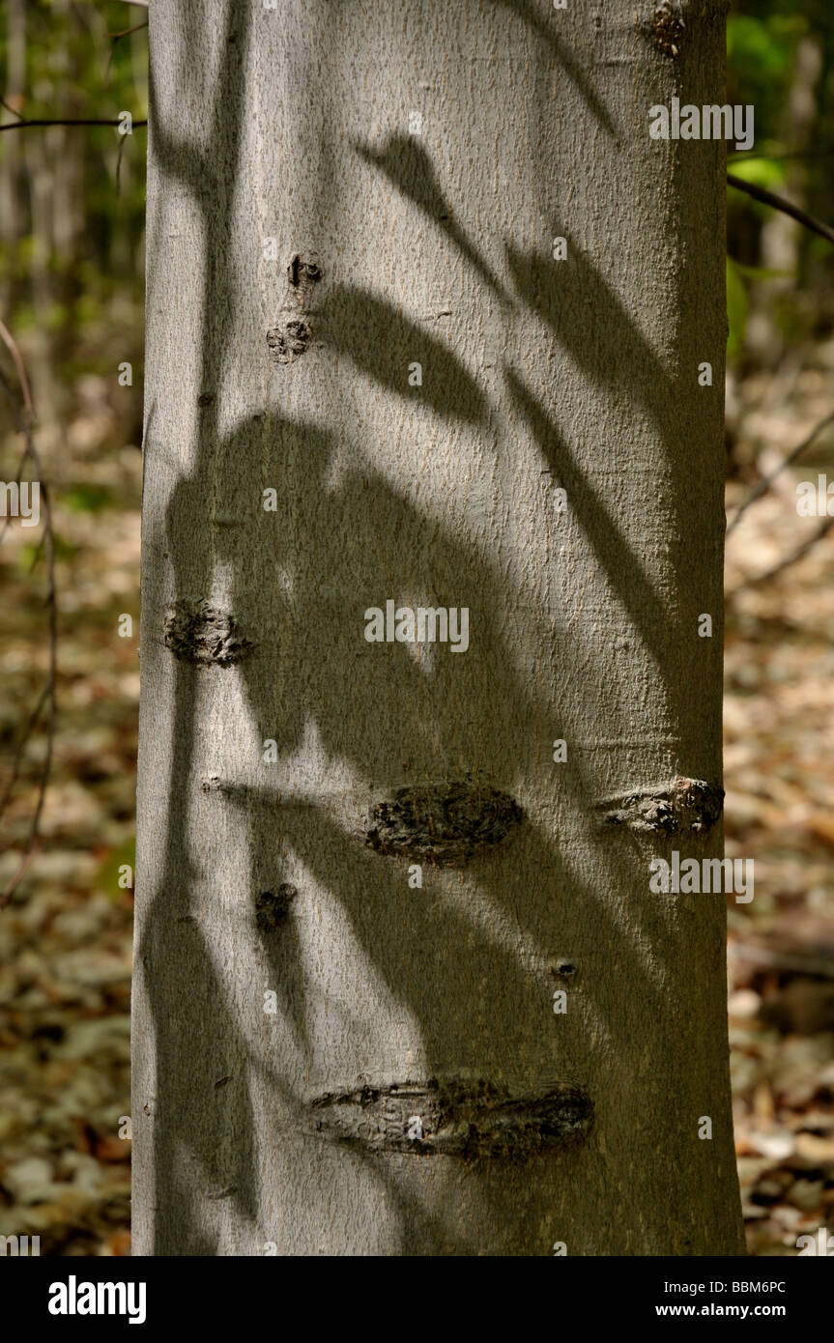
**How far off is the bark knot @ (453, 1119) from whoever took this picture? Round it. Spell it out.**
eighty-seven centimetres

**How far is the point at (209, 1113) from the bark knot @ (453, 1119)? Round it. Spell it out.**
fifteen centimetres

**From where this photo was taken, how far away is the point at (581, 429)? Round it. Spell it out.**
eighty-eight centimetres

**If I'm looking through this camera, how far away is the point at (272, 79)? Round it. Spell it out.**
eighty-seven centimetres

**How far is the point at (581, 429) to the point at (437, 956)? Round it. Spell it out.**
thirty-one centimetres

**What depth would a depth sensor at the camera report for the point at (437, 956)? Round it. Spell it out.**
eighty-seven centimetres

